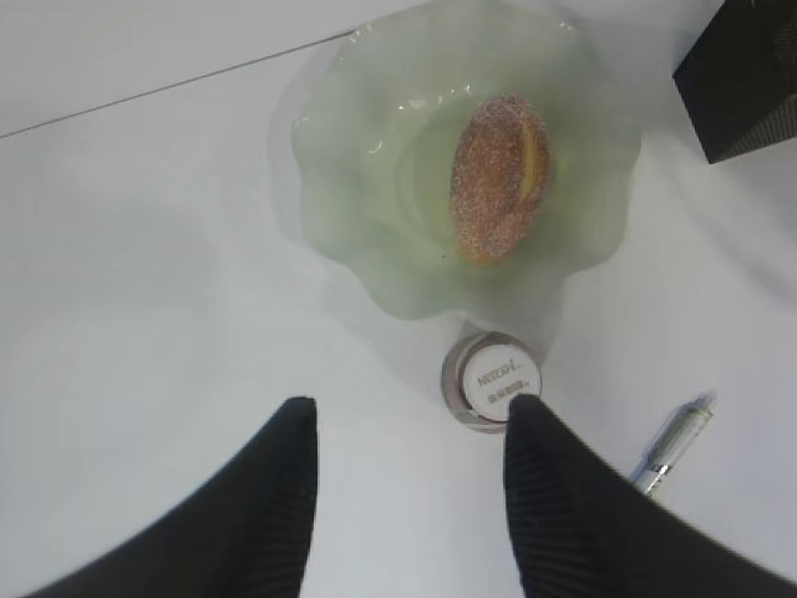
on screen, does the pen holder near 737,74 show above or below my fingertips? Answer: above
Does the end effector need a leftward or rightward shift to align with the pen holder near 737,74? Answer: right
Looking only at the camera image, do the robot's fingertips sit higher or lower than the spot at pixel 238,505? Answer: higher
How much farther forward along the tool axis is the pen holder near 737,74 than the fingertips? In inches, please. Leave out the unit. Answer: 11.1
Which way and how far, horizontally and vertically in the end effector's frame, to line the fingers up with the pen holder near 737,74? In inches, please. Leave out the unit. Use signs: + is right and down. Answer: (7.7, -2.1)
